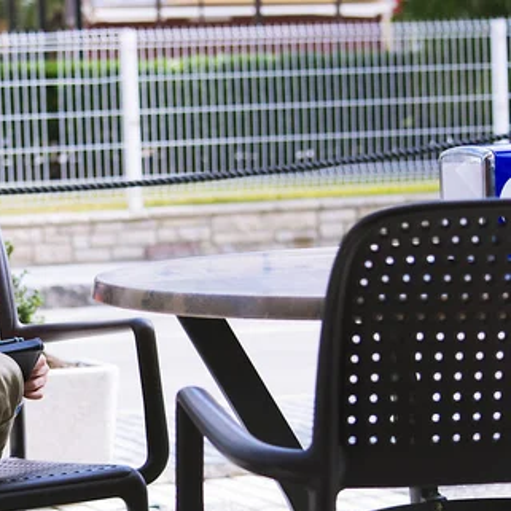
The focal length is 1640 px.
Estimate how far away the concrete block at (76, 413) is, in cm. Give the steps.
Endpoints: (71, 367), (71, 463)
True size ≈ 28.8 cm
Apparent size = 463 - 367 = 96 px
Depth = focal length × true size / apparent size = 1640 × 28.8 / 96 = 492.0 cm
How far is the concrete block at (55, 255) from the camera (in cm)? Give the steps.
Endpoints: (33, 256), (72, 256)
True size ≈ 31.7 cm
Apparent size = 72 - 33 = 39 px
Depth = focal length × true size / apparent size = 1640 × 31.7 / 39 = 1333.0 cm
